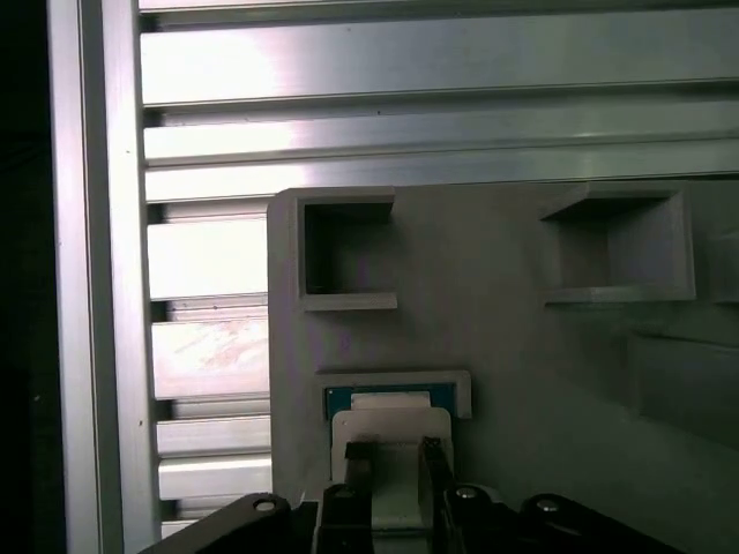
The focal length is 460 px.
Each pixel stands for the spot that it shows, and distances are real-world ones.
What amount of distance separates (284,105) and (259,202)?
4.2 cm

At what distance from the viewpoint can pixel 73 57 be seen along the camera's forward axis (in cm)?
18.7

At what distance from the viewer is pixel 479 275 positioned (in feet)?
0.592

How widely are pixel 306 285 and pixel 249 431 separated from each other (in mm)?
78

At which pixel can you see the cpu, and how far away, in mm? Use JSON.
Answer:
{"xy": [392, 406], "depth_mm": 163}

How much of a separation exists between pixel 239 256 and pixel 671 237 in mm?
154

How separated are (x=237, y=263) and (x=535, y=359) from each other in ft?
0.409

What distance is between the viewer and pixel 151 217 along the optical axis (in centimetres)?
18.8

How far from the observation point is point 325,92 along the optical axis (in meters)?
0.188

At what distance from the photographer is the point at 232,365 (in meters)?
0.184

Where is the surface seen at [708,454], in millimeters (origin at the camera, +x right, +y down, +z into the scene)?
(135, 68, 180)

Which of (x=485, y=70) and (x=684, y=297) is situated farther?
(x=485, y=70)

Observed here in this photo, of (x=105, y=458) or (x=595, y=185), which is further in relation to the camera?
(x=105, y=458)

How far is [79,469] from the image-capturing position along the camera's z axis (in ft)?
0.592

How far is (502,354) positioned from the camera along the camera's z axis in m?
0.179

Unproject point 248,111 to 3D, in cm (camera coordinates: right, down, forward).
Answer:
(-4.9, -7.1, 18.9)

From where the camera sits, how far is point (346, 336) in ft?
0.587
